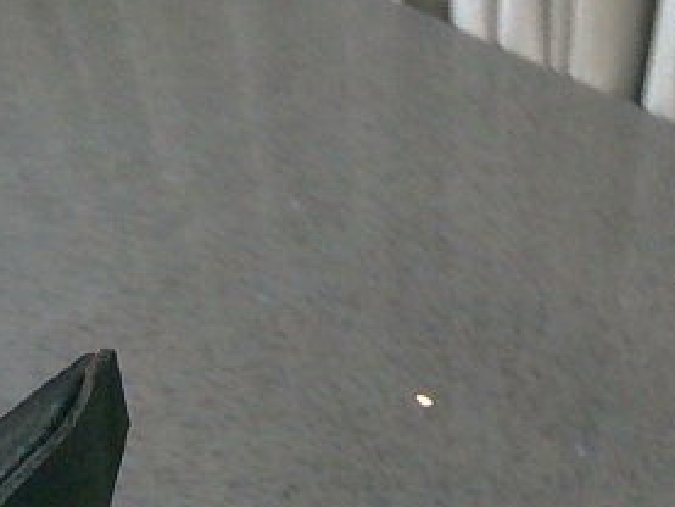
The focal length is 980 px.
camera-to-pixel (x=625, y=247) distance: 53.3 centimetres
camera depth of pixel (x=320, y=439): 45.4 centimetres
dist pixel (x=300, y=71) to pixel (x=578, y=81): 19.8 centimetres
